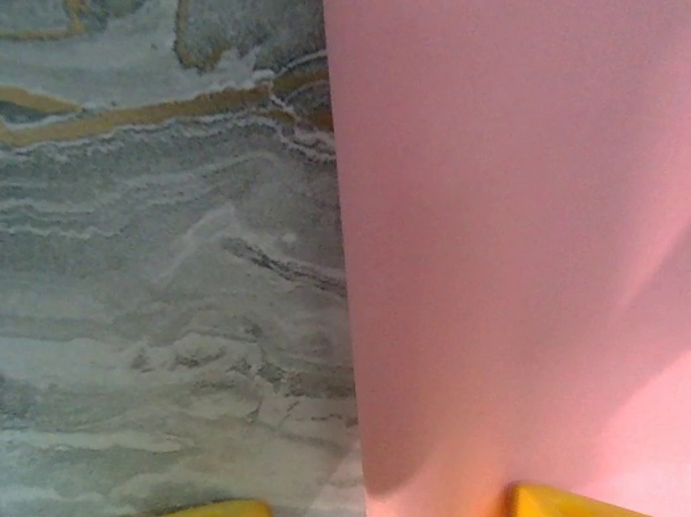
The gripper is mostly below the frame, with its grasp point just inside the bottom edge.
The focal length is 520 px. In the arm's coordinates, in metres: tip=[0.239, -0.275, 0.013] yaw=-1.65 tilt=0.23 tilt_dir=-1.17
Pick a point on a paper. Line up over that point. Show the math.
Paper: at (552, 265)
Going straight down, the gripper lands at: (379, 514)
Offset right in the picture: about 0.028 m
Offset up in the picture: about 0.044 m
Picture right, in the arm's axes = (cos(yaw), sin(yaw)) = (cos(-1.65), sin(-1.65)) = (-0.079, -0.997)
Picture up, in the arm's axes = (-sin(yaw), cos(yaw)) = (0.997, -0.079)
Move = offset right * picture right + offset up * picture up = 0.028 * (-0.079, -0.997) + 0.044 * (0.997, -0.079) = (0.042, -0.031) m
Target = tip + move = (0.239, -0.275) + (0.042, -0.031) = (0.281, -0.306) m
Length of the move = sqrt(0.042^2 + (-0.031)^2) = 0.052 m
Lined up already (within 0.02 m)? 0.052 >= 0.02, so no
